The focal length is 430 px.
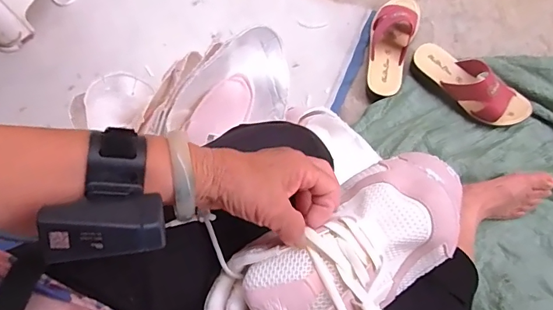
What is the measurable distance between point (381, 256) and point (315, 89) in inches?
20.56

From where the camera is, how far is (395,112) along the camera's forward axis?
31.31 inches

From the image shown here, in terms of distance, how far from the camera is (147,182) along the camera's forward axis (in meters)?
0.282

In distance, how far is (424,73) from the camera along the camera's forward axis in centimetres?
80.7

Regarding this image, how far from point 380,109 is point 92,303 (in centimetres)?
59.3

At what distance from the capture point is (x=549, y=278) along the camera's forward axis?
698mm

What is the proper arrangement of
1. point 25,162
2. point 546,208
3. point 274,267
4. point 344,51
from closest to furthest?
point 25,162 < point 274,267 < point 546,208 < point 344,51

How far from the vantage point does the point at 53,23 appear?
0.893m

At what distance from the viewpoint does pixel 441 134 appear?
0.784 meters

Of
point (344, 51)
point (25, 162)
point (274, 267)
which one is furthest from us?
point (344, 51)

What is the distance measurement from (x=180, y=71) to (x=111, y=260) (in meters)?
0.290

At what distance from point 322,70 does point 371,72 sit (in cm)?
9.7

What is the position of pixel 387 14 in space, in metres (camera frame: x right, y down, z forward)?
(0.210, -0.266, 0.809)

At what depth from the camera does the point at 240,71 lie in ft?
1.923

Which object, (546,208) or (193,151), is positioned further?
(546,208)

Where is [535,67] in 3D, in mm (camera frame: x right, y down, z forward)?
(467, -158, 775)

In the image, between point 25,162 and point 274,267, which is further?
point 274,267

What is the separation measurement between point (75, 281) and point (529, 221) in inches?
27.95

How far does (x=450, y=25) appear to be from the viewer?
2.836 feet

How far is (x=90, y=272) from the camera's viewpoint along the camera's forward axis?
0.345m

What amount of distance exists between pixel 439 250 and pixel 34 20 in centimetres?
90.6

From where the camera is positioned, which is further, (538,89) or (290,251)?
(538,89)

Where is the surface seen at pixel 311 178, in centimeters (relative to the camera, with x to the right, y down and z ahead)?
(2.7, 1.8, 32.9)
